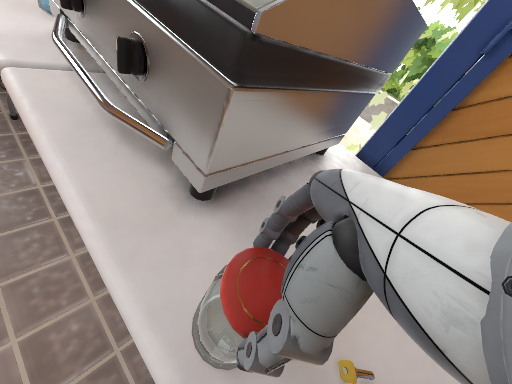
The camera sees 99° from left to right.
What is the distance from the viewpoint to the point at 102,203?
297mm

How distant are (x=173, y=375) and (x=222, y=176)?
23.1cm

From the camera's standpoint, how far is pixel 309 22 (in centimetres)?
22.1

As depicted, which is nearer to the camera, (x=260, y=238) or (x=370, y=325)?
(x=260, y=238)

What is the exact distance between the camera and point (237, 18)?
195 mm

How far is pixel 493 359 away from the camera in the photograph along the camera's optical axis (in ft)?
0.134

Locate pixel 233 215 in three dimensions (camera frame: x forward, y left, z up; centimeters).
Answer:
(36.9, 3.8, -3.9)

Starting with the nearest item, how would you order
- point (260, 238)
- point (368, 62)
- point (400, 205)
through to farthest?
point (400, 205), point (260, 238), point (368, 62)

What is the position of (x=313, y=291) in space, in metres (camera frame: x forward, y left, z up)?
(0.082, -0.021, -0.037)

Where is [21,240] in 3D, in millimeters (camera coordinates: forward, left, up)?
(859, 914, -189)

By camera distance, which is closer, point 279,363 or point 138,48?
point 279,363

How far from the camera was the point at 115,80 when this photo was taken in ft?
1.341

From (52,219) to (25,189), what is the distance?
0.211 metres

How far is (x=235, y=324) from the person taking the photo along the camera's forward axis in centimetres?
14.6

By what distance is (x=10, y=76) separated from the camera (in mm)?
396

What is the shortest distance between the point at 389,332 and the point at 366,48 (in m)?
0.433

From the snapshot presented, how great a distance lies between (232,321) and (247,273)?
0.115 feet

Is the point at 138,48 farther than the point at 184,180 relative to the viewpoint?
No

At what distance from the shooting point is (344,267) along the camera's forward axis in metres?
0.077

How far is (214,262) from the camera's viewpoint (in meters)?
0.299

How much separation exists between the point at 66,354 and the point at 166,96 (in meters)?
0.898

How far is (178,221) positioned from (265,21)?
0.261 metres

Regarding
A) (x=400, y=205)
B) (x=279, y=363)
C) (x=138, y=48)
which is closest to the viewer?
(x=400, y=205)
